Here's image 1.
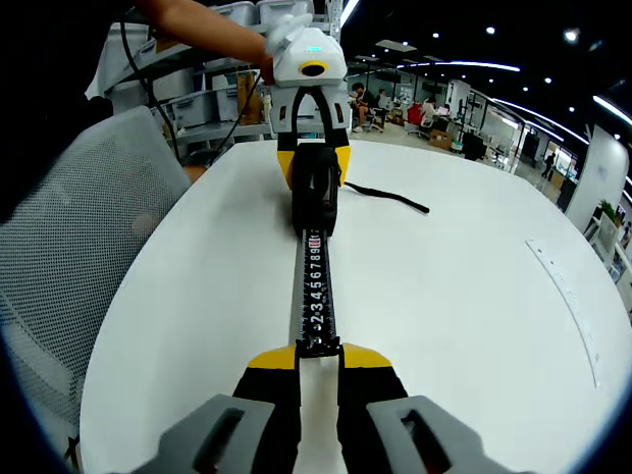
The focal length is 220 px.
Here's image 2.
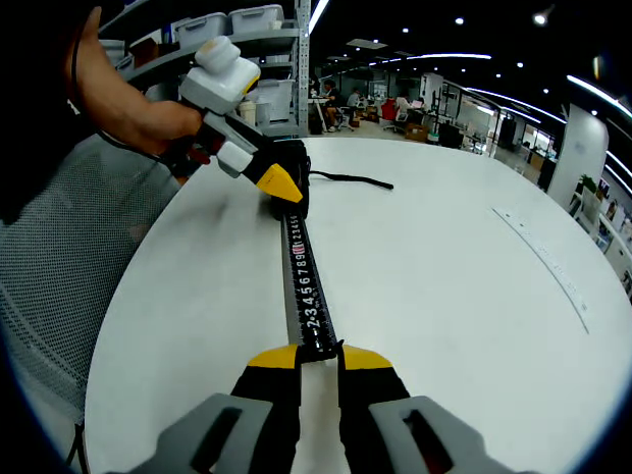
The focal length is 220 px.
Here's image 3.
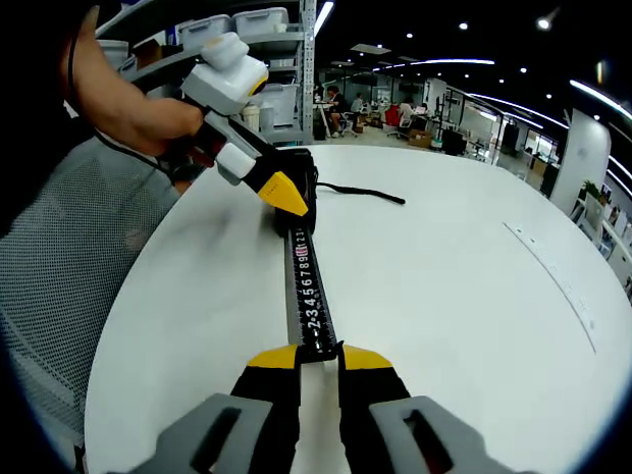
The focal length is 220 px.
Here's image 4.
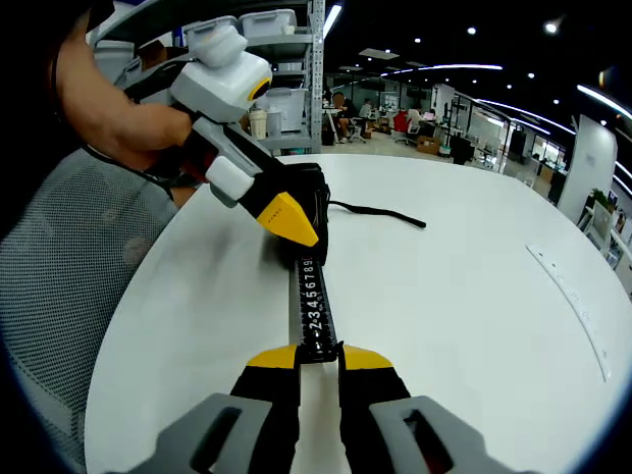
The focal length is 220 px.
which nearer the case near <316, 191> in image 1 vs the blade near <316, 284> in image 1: blade
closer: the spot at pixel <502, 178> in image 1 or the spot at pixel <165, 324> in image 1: spot at pixel <165, 324> in image 1
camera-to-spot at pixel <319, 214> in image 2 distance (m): 0.267
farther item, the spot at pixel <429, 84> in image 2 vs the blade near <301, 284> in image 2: spot at pixel <429, 84> in image 2
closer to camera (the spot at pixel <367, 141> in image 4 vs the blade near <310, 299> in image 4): blade near <310, 299> in image 4
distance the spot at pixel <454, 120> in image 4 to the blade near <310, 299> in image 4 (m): 6.122
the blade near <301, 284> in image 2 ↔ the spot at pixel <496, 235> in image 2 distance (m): 0.291
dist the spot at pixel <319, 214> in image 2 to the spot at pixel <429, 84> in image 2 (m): 6.564
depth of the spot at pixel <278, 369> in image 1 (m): 0.076
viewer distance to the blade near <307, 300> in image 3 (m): 0.148
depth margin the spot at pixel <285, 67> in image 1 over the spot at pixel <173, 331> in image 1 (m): 0.032
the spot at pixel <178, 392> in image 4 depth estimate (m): 0.099
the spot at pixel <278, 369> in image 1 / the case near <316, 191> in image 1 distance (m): 0.152
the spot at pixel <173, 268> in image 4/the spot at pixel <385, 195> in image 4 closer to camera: spot at pixel <173, 268> in image 4
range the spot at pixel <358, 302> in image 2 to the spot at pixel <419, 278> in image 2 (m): 0.067
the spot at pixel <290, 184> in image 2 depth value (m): 0.217
